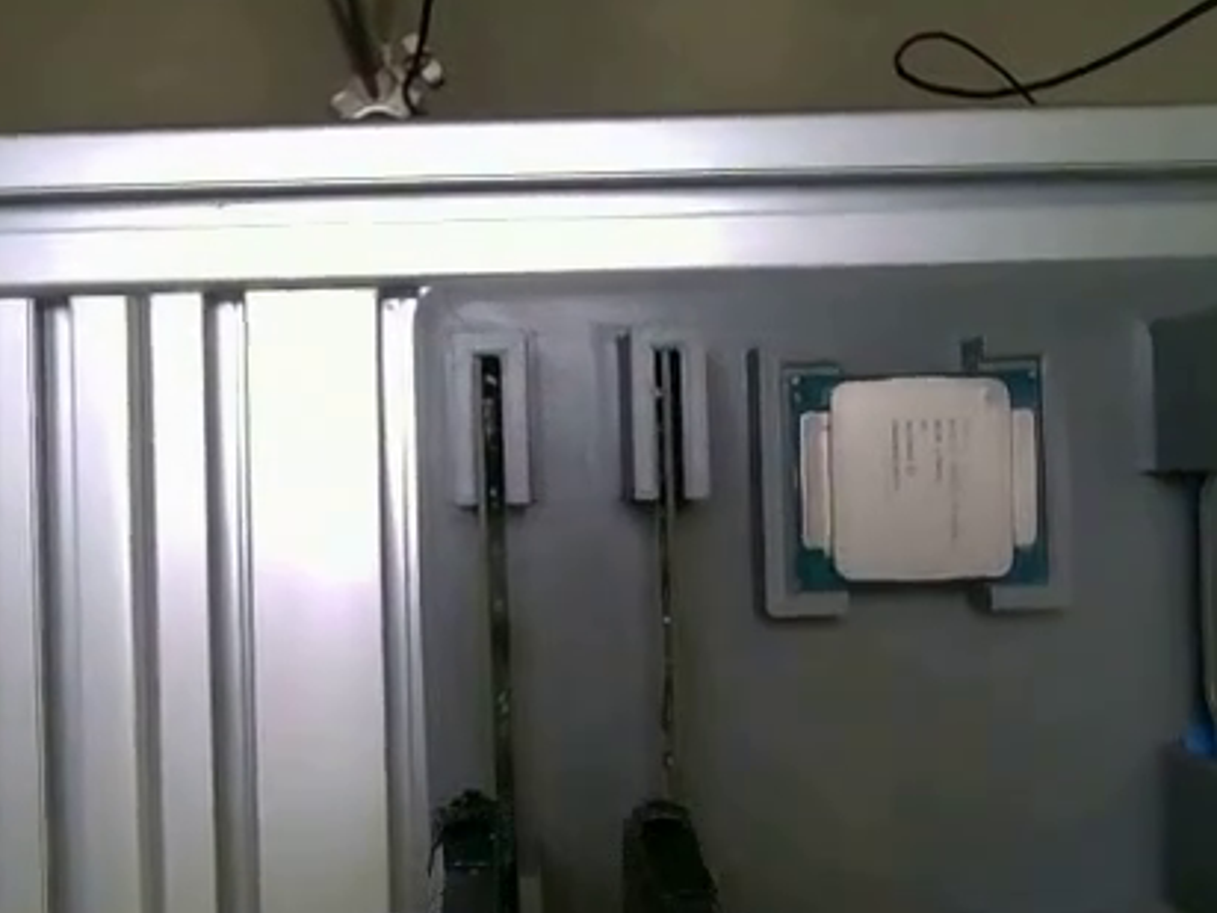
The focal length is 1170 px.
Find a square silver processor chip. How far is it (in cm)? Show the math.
Position in the image: (917, 465)
Opposite edges: (803, 483), (1039, 475)
Apparent span = sqrt((1039 - 803)^2 + (483 - 475)^2) = 236 px
Physical span: about 4.9 cm
Depth = focal length * physical span / apparent span = 1170 * 4.9 / 236 = 24.3 cm
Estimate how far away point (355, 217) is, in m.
0.265
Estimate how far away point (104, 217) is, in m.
0.268
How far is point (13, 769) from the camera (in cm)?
26.4
